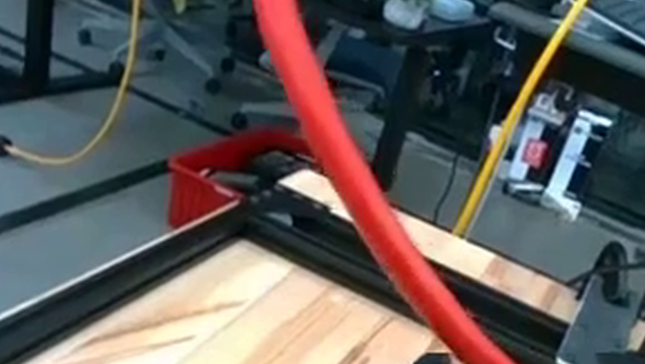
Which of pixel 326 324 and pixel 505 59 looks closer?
pixel 326 324

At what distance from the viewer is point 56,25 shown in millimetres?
3704

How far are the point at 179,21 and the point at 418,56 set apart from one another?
1.751 m

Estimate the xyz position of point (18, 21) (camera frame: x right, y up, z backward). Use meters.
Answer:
(-1.382, 0.730, -3.709)

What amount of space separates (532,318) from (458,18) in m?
1.664

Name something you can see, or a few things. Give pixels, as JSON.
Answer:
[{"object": "cord", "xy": [331, 121]}]

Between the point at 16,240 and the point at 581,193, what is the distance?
2553 millimetres

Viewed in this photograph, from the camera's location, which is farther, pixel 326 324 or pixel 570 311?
pixel 570 311

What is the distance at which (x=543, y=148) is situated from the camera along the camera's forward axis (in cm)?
337.0

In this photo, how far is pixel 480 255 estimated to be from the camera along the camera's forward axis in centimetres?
71.5

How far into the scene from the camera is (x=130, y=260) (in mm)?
536

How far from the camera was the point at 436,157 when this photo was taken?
10.977ft

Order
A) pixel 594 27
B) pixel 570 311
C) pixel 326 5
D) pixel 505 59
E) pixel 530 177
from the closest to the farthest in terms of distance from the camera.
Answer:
pixel 570 311 → pixel 594 27 → pixel 505 59 → pixel 326 5 → pixel 530 177

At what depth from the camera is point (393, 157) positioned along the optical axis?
2.415 m

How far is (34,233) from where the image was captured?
2098mm

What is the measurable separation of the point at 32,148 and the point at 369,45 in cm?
130.3

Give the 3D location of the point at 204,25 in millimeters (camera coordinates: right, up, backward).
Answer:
(-540, 732, -3673)

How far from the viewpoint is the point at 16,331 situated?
44.1cm
